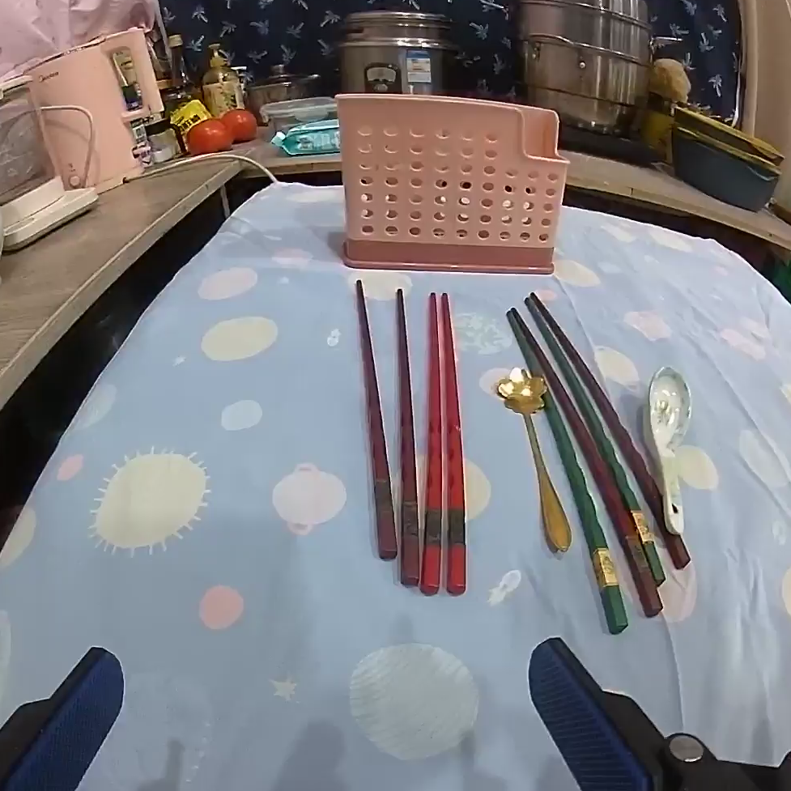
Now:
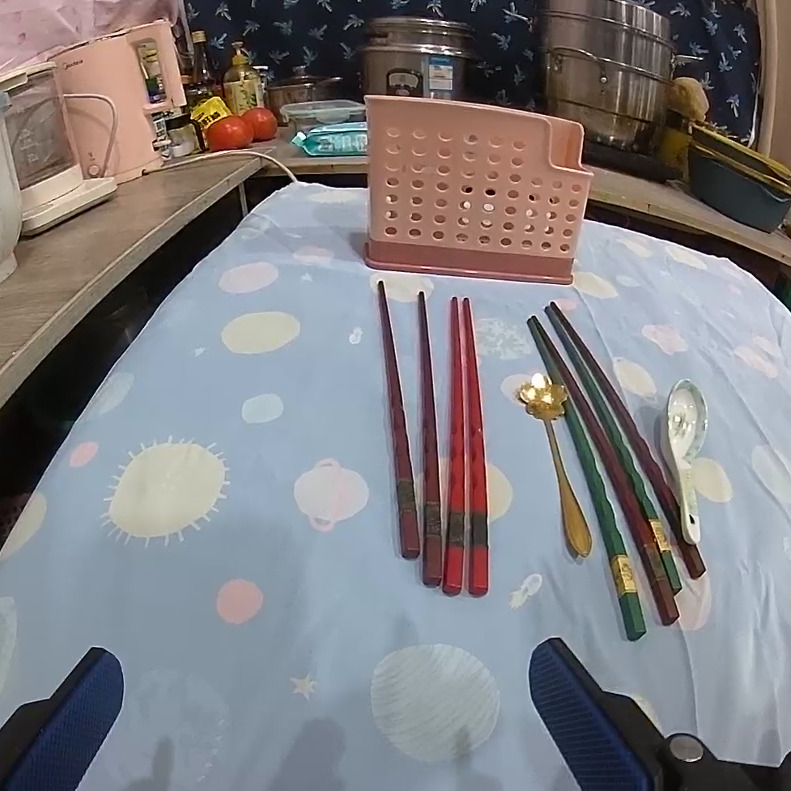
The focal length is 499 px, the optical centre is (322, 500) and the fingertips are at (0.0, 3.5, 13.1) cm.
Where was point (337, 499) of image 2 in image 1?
[314, 503]
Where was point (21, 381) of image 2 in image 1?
[8, 398]
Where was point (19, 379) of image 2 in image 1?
[6, 395]
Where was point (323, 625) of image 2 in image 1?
[303, 627]
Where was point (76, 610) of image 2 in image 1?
[68, 618]
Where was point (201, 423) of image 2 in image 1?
[182, 433]
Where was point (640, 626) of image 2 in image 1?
[622, 619]
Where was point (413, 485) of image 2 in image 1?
[390, 485]
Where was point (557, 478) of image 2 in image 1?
[536, 472]
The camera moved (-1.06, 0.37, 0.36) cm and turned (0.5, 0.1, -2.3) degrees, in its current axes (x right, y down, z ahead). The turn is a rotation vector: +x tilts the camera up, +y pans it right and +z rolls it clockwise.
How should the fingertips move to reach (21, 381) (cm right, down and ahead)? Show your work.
Match in image 1: (8, 398)
Lens distortion: too large to triangulate
Estimated depth ≈ 26.9 cm
Right of the camera ≈ -19.1 cm
Down from the camera ≈ -7.5 cm
Offset = (right, down, depth) - fingertips = (-19.1, -7.5, 26.9) - (0.0, 3.5, 13.1) = (-19.1, -11.0, 13.8) cm
Between the fingers? no
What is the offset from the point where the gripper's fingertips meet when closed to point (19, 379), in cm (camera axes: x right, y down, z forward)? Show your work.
Match in image 1: (6, 395)
Lens distortion: too large to triangulate
Estimated depth ≈ 26.6 cm
Right of the camera ≈ -19.0 cm
Down from the camera ≈ -7.6 cm
Offset = (right, down, depth) - fingertips = (-19.0, -7.6, 26.6) - (0.0, 3.5, 13.1) = (-19.0, -11.1, 13.5) cm
Between the fingers? no
